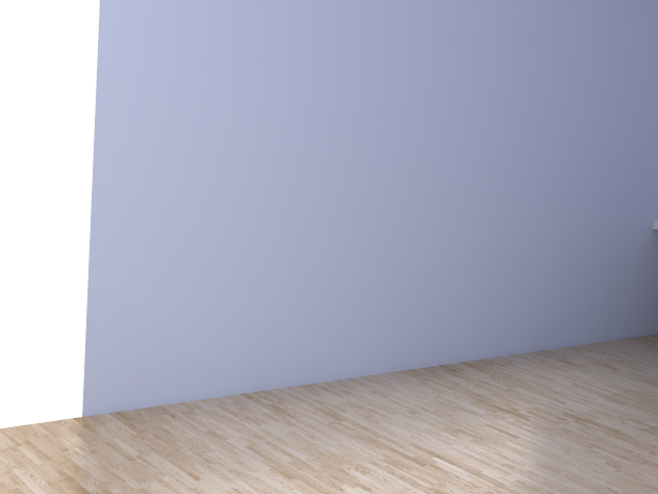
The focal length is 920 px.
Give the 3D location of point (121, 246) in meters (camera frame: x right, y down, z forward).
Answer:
(-0.86, 0.00, 3.90)

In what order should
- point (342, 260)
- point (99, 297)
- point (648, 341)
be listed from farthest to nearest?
1. point (648, 341)
2. point (342, 260)
3. point (99, 297)

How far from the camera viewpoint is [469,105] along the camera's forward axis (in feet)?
16.5

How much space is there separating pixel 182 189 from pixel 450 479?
167cm

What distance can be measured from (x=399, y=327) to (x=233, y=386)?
106cm

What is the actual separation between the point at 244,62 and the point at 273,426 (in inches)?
62.9

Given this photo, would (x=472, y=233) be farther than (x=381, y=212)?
Yes

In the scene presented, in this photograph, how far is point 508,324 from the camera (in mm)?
5554

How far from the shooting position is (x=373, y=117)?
4.62 m

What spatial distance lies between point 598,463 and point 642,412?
3.04ft

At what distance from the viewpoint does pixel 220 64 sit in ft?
13.3

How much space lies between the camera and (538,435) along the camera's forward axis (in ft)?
13.7

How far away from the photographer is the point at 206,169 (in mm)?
4089

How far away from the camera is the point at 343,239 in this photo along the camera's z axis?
4636 millimetres

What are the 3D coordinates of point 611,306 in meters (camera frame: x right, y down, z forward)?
(1.93, 0.41, 6.21)

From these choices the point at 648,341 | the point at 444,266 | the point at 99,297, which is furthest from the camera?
the point at 648,341

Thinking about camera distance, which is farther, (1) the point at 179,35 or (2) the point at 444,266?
(2) the point at 444,266

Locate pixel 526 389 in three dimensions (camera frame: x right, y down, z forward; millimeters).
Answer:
(1062, 765, 4898)

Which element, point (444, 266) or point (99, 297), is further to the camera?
point (444, 266)

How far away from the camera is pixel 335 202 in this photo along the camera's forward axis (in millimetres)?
4565

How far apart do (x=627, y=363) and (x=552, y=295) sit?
2.06ft

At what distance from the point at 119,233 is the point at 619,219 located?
357cm

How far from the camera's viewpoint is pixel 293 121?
14.2 feet
